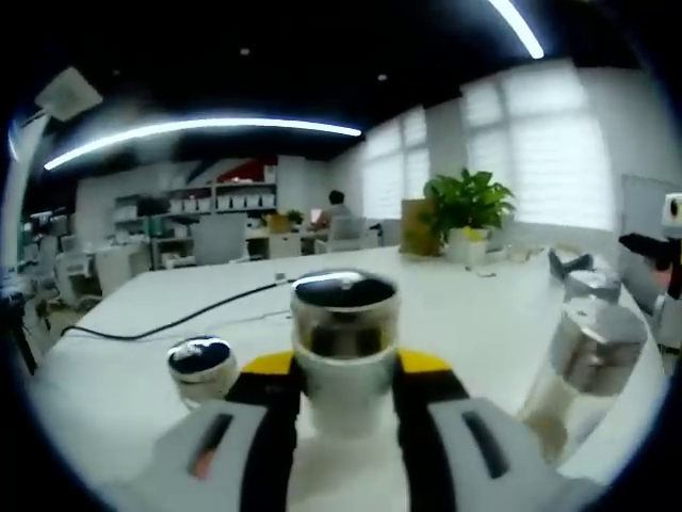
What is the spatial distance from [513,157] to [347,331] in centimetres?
257.7

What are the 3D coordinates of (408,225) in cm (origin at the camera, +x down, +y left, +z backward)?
(-12.2, -27.4, -96.8)

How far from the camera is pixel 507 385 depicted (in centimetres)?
15.2

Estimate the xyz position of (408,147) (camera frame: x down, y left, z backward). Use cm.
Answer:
(-163.1, -94.8, -309.4)

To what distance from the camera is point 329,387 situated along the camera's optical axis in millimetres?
82

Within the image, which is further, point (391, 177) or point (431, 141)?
point (391, 177)

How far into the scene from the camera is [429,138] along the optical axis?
2673 millimetres

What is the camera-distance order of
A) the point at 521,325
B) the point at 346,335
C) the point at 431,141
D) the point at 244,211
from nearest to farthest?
the point at 346,335 → the point at 521,325 → the point at 431,141 → the point at 244,211

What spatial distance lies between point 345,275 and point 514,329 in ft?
1.060

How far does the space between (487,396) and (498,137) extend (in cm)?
264.7

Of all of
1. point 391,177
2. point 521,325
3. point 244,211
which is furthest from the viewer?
point 244,211

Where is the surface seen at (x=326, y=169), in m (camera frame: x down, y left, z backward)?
(-2.137, 0.536, -5.388)

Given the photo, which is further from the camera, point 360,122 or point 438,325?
point 360,122

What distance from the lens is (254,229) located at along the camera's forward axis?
2.773 metres

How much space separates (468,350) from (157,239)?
514.8 cm

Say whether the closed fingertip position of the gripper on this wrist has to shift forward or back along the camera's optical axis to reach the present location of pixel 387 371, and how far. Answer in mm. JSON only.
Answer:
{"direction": "back", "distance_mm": 37}

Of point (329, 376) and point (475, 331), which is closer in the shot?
point (329, 376)

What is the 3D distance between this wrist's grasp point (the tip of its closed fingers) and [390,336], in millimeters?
46

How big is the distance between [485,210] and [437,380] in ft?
2.680

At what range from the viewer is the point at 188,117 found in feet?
7.470

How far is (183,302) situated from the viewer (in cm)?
38.9

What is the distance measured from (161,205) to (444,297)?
3896 millimetres

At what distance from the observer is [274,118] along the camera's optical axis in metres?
2.889

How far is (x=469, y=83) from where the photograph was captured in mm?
1869

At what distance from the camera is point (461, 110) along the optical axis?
210.7 centimetres

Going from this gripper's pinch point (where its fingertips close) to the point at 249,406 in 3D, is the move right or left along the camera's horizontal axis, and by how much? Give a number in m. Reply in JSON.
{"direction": "left", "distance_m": 0.033}

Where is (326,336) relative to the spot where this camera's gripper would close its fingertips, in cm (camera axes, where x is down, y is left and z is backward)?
(-1.9, 0.5, 4.6)
